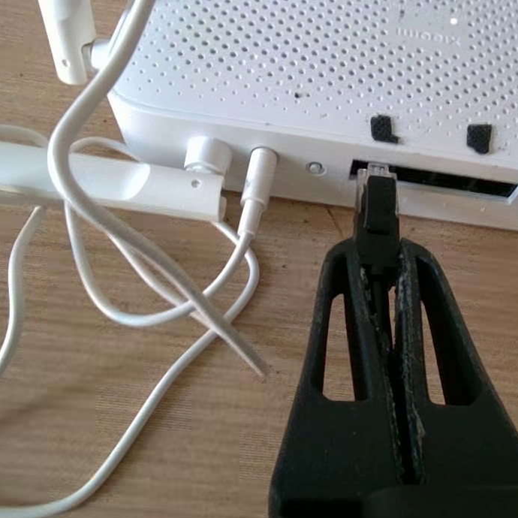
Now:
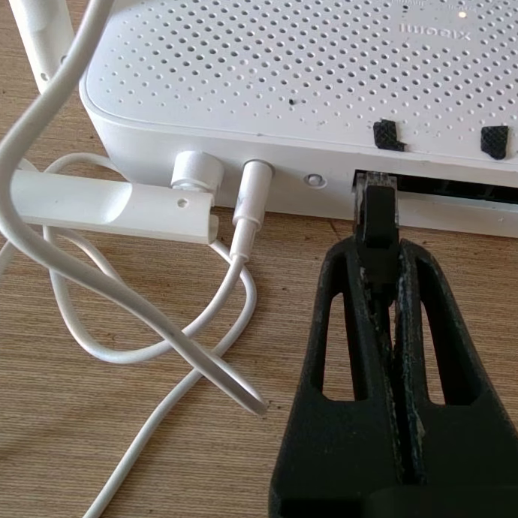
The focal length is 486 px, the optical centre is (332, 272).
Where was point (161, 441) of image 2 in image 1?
[170, 399]
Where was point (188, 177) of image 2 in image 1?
[201, 160]
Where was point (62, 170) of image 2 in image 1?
[80, 151]
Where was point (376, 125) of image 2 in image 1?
[373, 119]
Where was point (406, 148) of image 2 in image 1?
[400, 141]
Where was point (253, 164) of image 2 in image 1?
[260, 151]
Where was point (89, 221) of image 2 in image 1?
[110, 198]
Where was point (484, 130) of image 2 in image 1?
[470, 127]
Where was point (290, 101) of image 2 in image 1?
[296, 95]
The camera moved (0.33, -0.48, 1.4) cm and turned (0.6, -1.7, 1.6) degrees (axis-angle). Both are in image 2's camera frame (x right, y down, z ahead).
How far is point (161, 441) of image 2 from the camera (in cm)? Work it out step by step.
In image 1: (170, 399)
Lens distortion: small
Corrected for the turn = (170, 399) rotated by (-0.6, 1.7, -1.6) degrees = (189, 407)
Shift in y = 407 - 441 = -34 px
Pixels from centre = 407 - 272 = 135 px
Depth = (focal length * move down - pixels from centre * move ahead) / shift = (486 * (-0.48) - 135 * 1.4) / (-34) = (-233.28 - 189) / (-34) = -422.28 / (-34) = 12.4 cm
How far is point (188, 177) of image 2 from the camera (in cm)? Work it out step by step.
In image 1: (201, 160)
Lens distortion: small
Corrected for the turn = (201, 160) rotated by (-0.6, 1.7, -1.6) degrees = (214, 170)
Shift in x = 214 - 188 = 26 px
Pixels from centre = 214 - 332 = -118 px
Depth = (focal length * move right - pixels from centre * move ahead) / shift = (486 * 0.33 - (-118) * 1.4) / 26 = (160.38 - (-165.2)) / 26 = 325.58 / 26 = 12.5 cm
